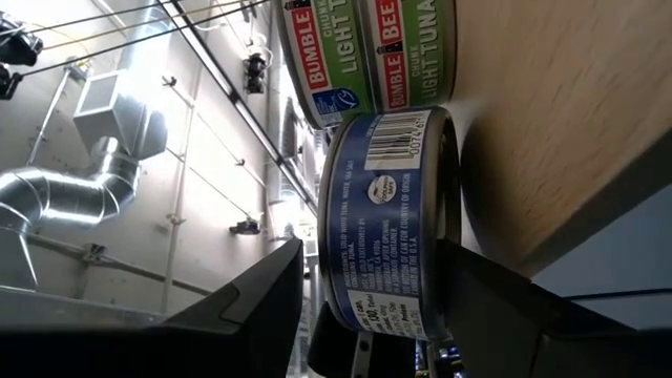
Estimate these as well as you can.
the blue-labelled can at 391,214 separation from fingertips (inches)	0.7
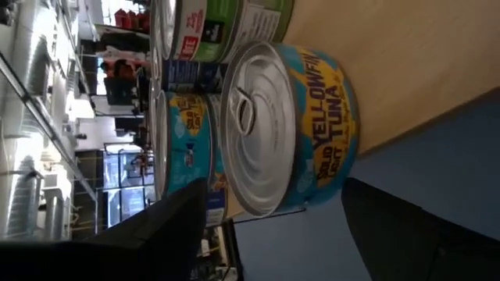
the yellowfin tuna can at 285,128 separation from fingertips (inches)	1.0
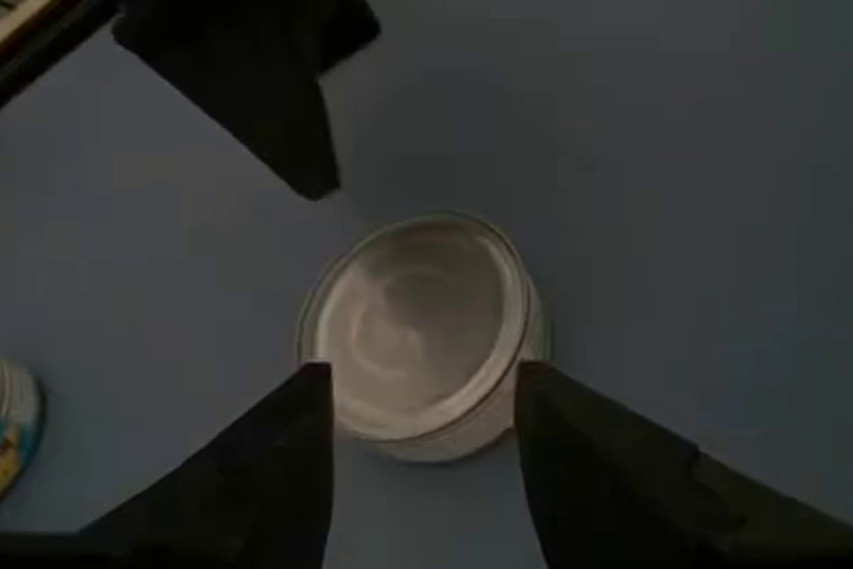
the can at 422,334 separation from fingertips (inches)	4.9
